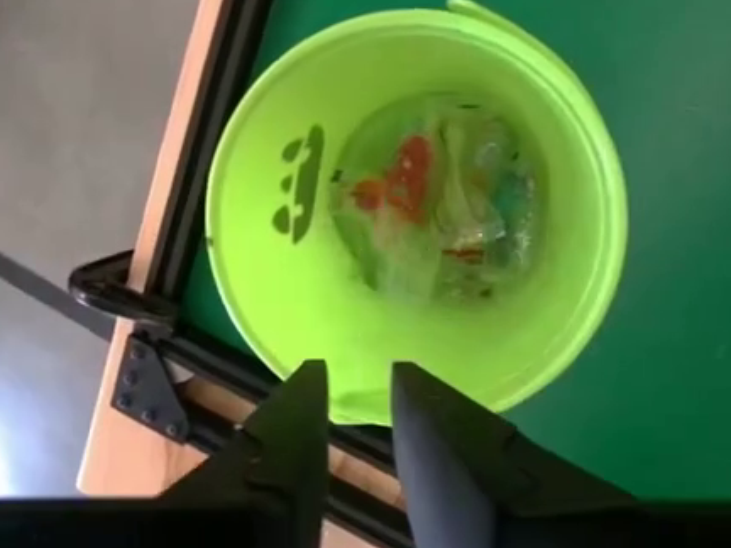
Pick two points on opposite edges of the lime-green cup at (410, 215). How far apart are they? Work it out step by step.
Physical size ≈ 14.5 cm
Edge pixels: (211, 249), (621, 180)
Size in the image = √((621 - 211)² + (249 - 180)²) = 416 px
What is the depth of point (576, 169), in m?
0.200
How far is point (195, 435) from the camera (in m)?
0.369
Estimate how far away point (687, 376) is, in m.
0.286
